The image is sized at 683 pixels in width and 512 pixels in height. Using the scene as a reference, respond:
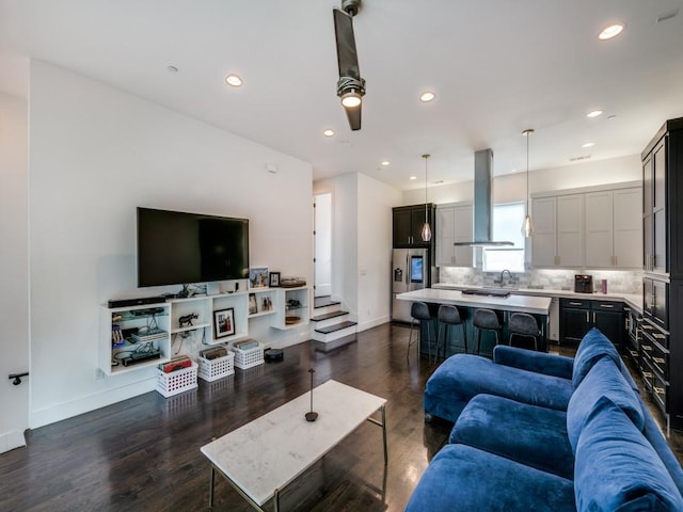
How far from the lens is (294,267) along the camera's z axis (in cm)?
508

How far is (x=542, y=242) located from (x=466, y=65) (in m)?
4.13

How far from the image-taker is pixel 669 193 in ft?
8.55

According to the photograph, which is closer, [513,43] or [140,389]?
[513,43]

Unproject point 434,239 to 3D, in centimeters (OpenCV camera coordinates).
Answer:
(213, -38, 675)

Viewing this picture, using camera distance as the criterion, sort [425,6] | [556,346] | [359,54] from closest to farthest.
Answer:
[425,6]
[359,54]
[556,346]

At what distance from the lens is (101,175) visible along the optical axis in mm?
2986

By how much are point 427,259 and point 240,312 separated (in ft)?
13.6

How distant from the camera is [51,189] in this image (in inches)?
107

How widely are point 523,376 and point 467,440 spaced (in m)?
0.97

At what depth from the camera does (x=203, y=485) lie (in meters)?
1.98

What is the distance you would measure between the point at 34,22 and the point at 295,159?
3239 mm

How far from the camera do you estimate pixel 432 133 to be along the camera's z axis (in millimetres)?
4086

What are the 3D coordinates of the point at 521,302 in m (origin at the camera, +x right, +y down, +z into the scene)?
(2.34, 0.60, 3.84)

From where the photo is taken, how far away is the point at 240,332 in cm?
401

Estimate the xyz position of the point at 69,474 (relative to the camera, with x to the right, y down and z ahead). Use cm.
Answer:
(-193, 155, 210)

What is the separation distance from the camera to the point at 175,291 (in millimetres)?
3539

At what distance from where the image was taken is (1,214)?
2.98 m

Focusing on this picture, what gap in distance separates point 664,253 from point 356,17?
11.0ft

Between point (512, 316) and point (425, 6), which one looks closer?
point (425, 6)

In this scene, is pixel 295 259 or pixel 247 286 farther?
pixel 295 259

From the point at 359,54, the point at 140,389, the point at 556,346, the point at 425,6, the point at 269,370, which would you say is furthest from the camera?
the point at 556,346

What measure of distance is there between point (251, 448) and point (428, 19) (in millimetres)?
3071
